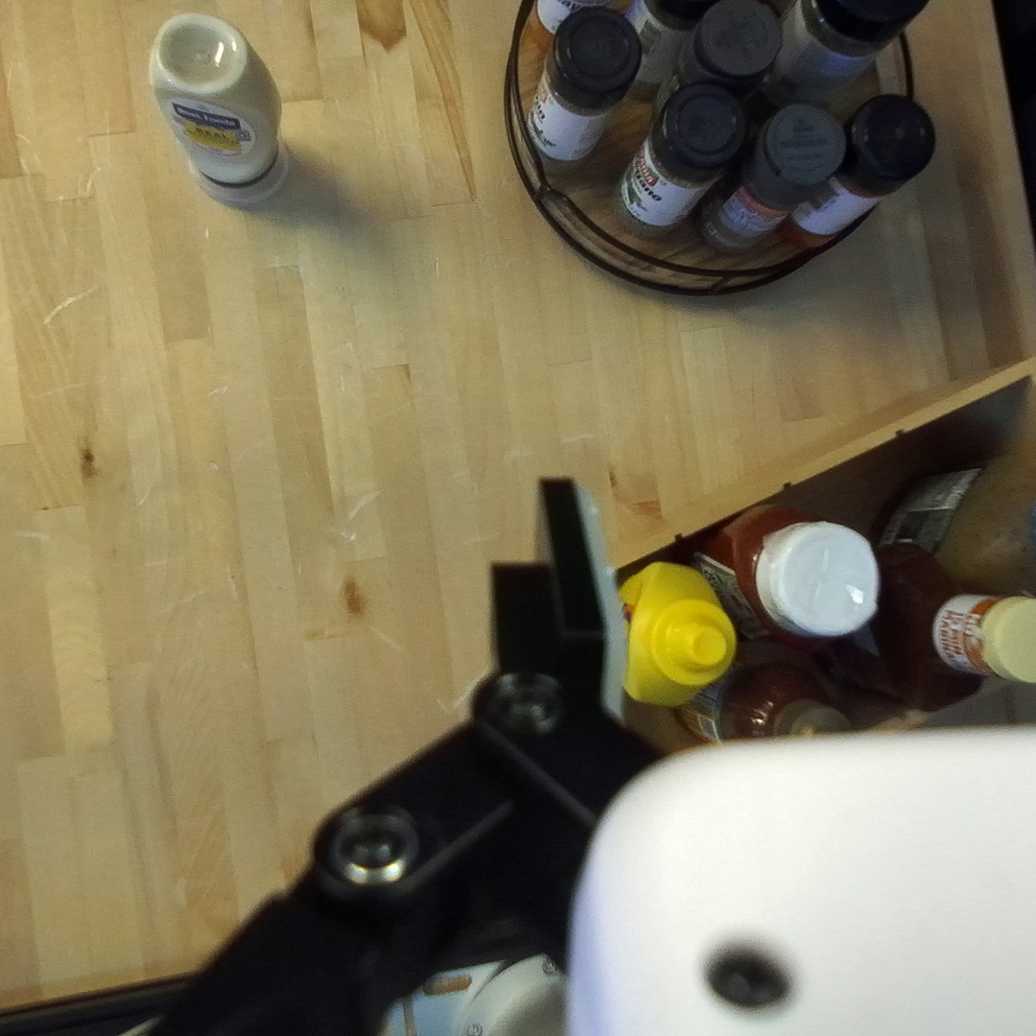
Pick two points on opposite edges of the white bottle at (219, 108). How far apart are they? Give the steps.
Physical size ≈ 5.9 cm
Endpoints: (174, 132), (274, 80)
Size in pixels = √((274 - 174)² + (132 - 80)²) = 113 px
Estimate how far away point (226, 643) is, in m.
0.587
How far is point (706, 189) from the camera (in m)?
0.572
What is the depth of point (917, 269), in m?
0.638
